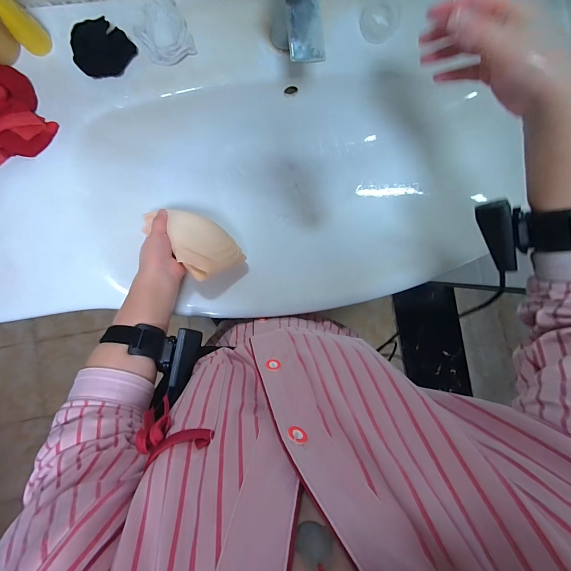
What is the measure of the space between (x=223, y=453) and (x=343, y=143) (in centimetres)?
59.4

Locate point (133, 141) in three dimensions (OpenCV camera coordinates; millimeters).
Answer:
(-243, -232, 461)

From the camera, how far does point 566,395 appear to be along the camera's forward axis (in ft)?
0.737

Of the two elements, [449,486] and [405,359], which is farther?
[405,359]

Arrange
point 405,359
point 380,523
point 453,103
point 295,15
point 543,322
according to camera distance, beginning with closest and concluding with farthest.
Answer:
point 380,523
point 543,322
point 295,15
point 453,103
point 405,359

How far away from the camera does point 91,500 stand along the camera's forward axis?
0.689 feet

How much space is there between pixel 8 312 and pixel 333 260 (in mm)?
519

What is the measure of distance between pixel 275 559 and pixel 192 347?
0.255 m

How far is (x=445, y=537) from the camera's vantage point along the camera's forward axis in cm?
16.3

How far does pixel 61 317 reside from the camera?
1.261 metres

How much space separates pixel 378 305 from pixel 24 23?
1341mm

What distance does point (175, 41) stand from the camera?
40.1 centimetres

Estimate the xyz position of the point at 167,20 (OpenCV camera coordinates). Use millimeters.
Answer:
(-165, -371, 387)

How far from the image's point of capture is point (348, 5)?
0.470 meters

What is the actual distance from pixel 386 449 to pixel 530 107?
0.964 ft

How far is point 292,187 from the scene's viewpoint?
2.004 ft

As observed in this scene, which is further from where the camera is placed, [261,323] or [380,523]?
[261,323]

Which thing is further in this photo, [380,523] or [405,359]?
[405,359]

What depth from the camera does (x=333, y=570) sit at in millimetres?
167

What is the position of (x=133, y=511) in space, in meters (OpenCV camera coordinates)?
(-0.095, 0.138, 0.204)

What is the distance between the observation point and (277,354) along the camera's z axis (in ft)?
1.074

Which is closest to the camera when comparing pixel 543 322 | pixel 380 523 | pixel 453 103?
pixel 380 523
